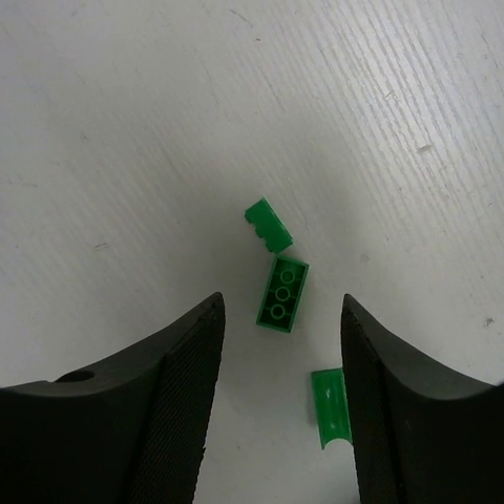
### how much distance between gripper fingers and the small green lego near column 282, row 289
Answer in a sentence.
It's 3.5 centimetres.

